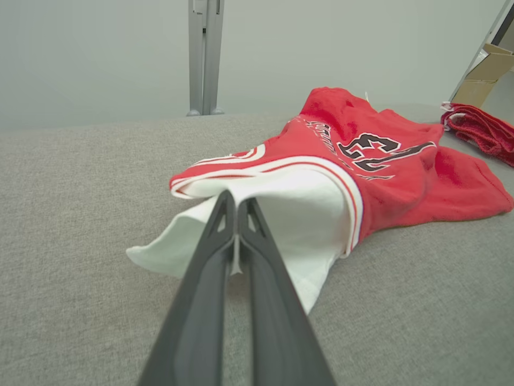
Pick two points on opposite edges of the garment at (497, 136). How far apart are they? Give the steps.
Actual size ≈ 5.0 cm
Edge pixels: (491, 155), (503, 121)
Size in pixels = sqrt((503 - 491)^2 + (155 - 121)^2) = 36 px
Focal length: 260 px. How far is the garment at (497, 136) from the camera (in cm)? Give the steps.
Depth = focal length * actual size / size in pixels = 260 * 5.0 / 36 = 36.1 cm
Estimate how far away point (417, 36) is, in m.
0.782
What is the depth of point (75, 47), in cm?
53.7
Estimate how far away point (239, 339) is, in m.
0.165
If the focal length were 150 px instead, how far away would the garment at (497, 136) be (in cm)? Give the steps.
Depth = focal length * actual size / size in pixels = 150 * 5.0 / 36 = 20.8 cm
